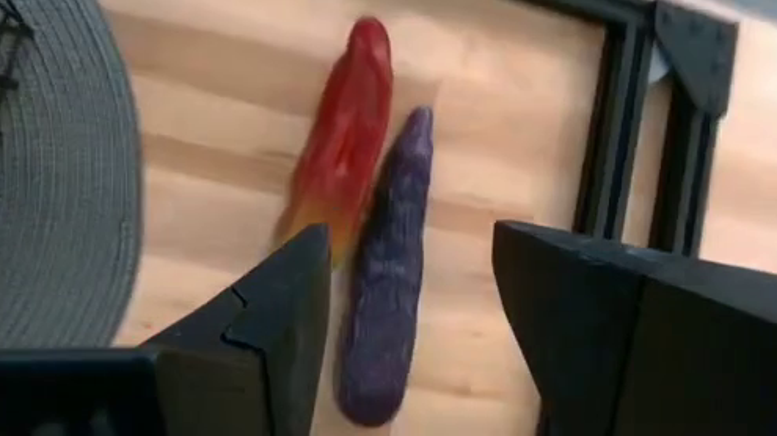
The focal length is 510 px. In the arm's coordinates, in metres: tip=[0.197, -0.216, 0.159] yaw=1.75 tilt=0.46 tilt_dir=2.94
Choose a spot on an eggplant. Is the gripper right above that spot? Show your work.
Eggplant: at (380, 325)
Spot straight below the gripper: (337, 212)
Offset right in the picture ≈ 0.022 m
Offset up in the picture ≈ -0.055 m
Picture right, in the arm's axes = (cos(yaw), sin(yaw)) = (cos(1.75), sin(1.75)) = (-0.178, 0.984)
Picture up, in the arm's axes = (-sin(yaw), cos(yaw)) = (-0.984, -0.178)
Move = offset right * picture right + offset up * picture up = 0.022 * (-0.178, 0.984) + (-0.055) * (-0.984, -0.178) = (0.050, 0.031) m
Target = tip + move = (0.197, -0.216) + (0.050, 0.031) = (0.247, -0.185) m
Length of the move = sqrt(0.050^2 + 0.031^2) = 0.059 m
Lined up (within 0.02 m)? 0.059 >= 0.02, so no
